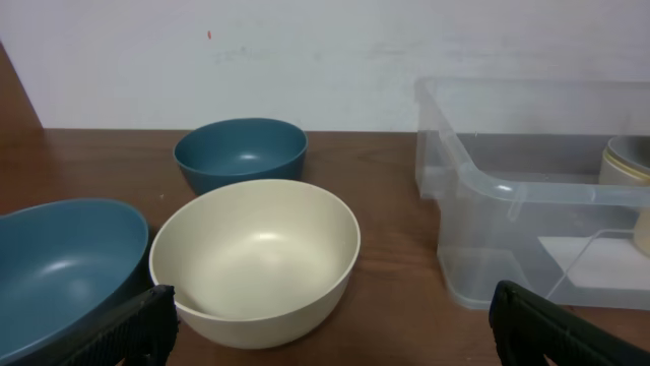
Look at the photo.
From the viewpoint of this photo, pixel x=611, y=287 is 25.5 cm away.
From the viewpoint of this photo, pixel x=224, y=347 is 25.3 cm away.
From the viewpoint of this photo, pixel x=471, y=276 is 25.7 cm away.
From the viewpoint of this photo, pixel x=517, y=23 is 49.8 cm away.
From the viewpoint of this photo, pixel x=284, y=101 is 57.4 cm away.
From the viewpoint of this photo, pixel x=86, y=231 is 32.9 cm away.
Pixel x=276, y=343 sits 22.8 cm from the camera.
